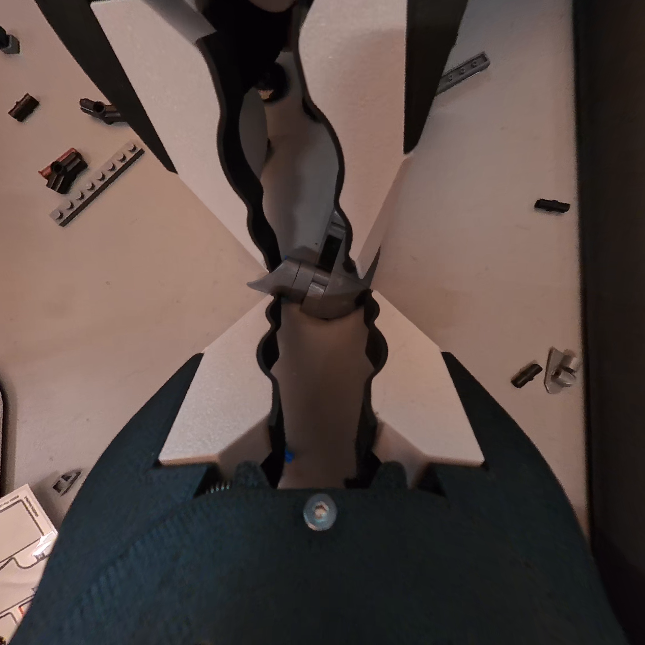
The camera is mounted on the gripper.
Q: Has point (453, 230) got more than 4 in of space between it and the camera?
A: yes
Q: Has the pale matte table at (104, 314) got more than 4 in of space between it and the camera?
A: yes
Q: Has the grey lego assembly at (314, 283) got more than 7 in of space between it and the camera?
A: no
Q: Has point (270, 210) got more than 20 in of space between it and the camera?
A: no
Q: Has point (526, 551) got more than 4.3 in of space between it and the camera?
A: no
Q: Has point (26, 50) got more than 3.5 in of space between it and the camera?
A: yes
